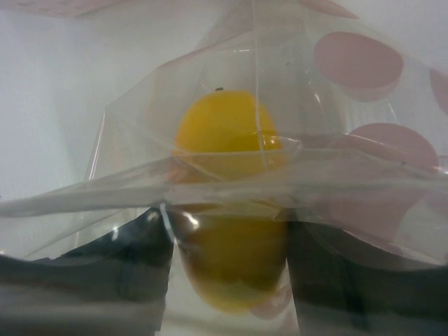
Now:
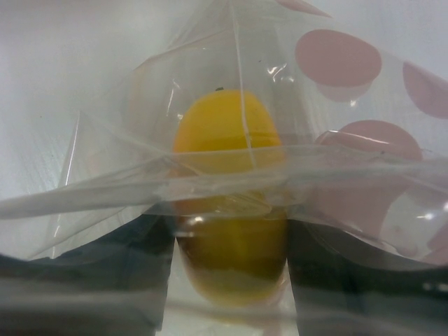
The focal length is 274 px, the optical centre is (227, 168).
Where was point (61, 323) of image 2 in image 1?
on the gripper
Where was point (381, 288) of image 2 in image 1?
on the gripper
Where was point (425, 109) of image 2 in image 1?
out of view
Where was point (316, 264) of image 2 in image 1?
on the gripper
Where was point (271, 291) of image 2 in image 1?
moved
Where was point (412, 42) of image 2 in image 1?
out of view
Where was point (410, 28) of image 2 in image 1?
out of view
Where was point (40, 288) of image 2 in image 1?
on the gripper
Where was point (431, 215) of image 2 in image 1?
out of view
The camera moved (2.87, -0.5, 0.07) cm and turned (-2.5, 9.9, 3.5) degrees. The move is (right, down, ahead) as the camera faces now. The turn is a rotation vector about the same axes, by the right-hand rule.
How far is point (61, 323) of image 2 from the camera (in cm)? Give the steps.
Same point in image 1: it moves with the camera, so can't triangulate
Depth ≈ 5.4 cm
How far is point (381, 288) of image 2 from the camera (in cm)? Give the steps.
Same point in image 1: it moves with the camera, so can't triangulate
Depth ≈ 5.1 cm
